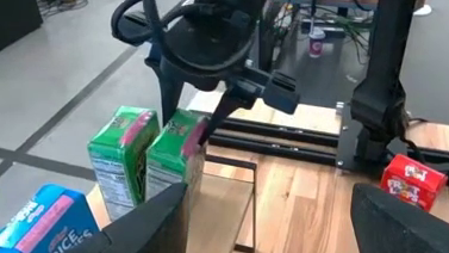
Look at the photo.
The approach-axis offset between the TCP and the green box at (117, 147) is 244 mm.
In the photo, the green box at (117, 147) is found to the left of the gripper.
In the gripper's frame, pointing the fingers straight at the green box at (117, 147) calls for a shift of 128 mm to the left and 81 mm down.
